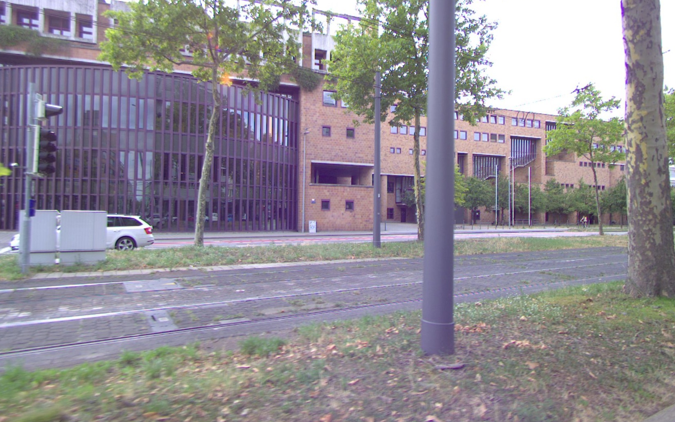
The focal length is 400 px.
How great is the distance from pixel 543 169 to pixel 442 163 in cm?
8745

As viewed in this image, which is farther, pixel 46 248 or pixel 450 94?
pixel 46 248

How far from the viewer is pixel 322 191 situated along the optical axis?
3705 cm

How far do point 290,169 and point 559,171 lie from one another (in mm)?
65223

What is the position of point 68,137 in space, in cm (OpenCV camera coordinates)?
(-1918, -504, 2778)

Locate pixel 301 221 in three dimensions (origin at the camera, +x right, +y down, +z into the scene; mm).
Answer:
(-3277, 858, 36059)

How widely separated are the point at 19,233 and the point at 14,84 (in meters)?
24.9

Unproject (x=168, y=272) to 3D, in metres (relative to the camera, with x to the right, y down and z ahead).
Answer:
(-4.23, 1.48, 9.92)

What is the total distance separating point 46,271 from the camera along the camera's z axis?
9533 mm

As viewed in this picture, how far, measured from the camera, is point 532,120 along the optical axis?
263 feet

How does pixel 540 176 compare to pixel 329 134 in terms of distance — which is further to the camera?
pixel 540 176

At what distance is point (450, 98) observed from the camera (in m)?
4.11

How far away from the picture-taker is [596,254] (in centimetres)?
1589

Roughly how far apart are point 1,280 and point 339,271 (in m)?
7.57

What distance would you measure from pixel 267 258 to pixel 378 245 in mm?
5173

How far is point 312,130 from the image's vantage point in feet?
120

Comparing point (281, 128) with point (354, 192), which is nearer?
point (281, 128)

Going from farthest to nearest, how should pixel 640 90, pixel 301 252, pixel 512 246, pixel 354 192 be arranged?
pixel 354 192, pixel 512 246, pixel 301 252, pixel 640 90

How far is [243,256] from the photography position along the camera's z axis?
12751 mm

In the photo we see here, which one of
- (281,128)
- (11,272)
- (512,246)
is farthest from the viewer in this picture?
(281,128)

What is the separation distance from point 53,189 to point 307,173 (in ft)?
64.5

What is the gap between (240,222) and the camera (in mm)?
32475

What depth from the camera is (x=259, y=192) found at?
110ft
